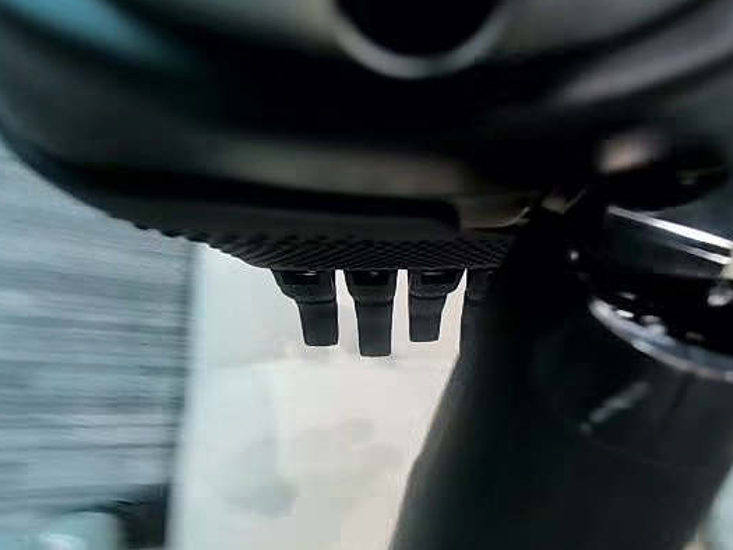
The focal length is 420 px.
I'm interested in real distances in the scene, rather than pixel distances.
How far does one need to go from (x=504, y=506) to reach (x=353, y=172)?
0.203 feet

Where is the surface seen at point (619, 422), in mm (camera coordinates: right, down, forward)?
(38, 22, 59)

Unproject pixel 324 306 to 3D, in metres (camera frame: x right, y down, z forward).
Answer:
(-0.014, 0.011, 0.147)

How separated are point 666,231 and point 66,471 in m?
0.693

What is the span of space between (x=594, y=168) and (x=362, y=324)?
0.357 feet

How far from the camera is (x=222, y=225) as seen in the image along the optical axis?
0.075m

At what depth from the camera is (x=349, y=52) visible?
53 millimetres

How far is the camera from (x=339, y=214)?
70 mm

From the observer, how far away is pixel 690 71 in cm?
4.9

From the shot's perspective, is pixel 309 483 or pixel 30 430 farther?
pixel 30 430

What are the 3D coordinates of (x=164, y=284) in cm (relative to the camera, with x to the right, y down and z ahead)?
(-28.9, 1.5, 64.1)

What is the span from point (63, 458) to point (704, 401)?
689 mm

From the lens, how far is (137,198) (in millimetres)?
72

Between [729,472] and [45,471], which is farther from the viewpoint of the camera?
[45,471]

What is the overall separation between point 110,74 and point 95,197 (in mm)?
25

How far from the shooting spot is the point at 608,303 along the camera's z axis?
0.060 metres

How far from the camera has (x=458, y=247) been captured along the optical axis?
3.32 inches

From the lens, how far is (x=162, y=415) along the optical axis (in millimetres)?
596

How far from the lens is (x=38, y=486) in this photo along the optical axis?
535 mm

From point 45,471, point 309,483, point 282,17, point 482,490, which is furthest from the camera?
point 45,471

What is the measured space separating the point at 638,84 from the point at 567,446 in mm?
52

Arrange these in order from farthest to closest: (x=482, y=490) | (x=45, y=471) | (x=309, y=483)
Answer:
(x=45, y=471)
(x=309, y=483)
(x=482, y=490)

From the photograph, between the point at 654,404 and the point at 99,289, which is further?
the point at 99,289
